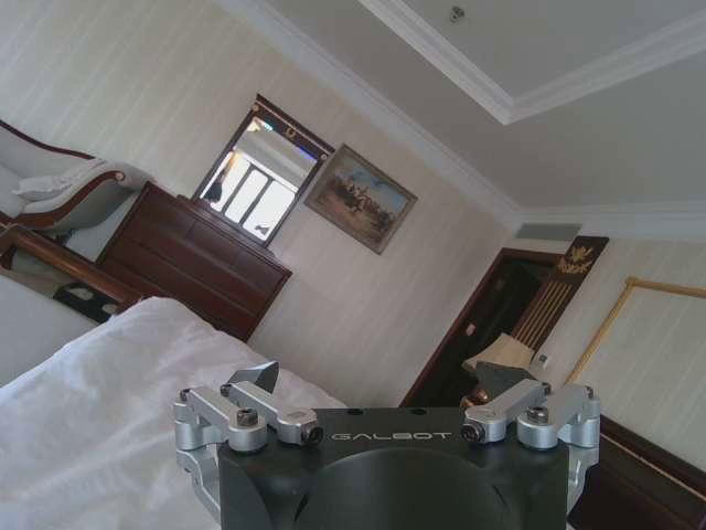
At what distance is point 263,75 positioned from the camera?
336.7 centimetres

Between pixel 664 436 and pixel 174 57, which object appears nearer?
pixel 664 436

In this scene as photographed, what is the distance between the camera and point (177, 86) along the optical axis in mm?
3240

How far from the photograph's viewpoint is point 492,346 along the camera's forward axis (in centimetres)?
272.3

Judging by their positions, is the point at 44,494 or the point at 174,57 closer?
the point at 44,494

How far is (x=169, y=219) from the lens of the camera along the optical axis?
2916mm

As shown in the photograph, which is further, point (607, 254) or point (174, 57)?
point (174, 57)

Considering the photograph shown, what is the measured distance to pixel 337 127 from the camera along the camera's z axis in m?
3.542

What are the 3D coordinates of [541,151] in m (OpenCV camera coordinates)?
(1.255, -0.796, 2.897)

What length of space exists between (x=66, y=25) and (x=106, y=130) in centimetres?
73.1

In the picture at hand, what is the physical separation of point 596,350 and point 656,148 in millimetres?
1124

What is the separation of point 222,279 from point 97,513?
2.569 meters

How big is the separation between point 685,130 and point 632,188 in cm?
68.9

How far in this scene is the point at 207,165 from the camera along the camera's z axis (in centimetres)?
335.3

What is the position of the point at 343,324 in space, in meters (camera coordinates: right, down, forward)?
(-0.086, 0.457, 3.747)

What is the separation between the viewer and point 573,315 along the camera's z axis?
2.770 metres

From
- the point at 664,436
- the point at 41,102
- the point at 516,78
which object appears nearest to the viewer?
the point at 664,436

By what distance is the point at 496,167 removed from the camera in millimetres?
3487

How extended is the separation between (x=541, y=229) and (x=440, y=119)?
4.049 ft

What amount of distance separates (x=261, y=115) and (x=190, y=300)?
150.7 cm

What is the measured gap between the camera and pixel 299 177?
3.488m

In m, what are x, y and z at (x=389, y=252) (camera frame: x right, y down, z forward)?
(0.314, -0.160, 3.767)

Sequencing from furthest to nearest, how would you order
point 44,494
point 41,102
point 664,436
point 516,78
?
1. point 41,102
2. point 516,78
3. point 664,436
4. point 44,494
